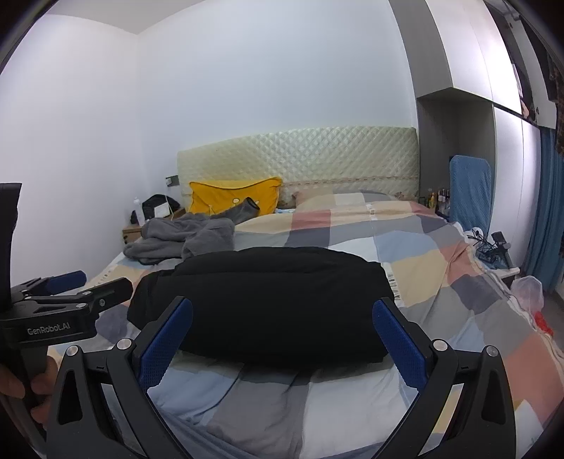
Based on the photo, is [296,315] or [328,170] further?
[328,170]

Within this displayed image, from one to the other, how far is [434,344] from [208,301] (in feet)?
1.17

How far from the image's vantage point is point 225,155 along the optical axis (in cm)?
136.5

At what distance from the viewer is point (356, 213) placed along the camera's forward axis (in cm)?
99.3

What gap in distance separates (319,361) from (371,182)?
1225 millimetres

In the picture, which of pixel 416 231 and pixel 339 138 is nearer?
pixel 416 231

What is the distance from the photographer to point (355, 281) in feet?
1.23

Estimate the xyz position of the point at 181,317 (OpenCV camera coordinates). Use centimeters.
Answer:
(-5.4, 4.5, 10.3)

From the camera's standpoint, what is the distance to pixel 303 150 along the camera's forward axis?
4.233ft

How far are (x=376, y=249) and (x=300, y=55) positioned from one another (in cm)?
134.0

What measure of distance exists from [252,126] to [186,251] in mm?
986

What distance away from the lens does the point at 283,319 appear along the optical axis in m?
0.33

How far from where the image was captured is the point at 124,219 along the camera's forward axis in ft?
4.59

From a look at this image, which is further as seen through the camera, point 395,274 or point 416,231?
point 416,231

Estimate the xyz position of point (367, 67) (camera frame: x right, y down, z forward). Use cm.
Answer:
(58.4, -112.6, 105.3)

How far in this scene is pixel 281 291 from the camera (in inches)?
14.16

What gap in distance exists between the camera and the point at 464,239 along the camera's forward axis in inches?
25.37

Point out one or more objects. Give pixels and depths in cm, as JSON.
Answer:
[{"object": "checkered duvet", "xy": [423, 261], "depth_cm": 60.3}]
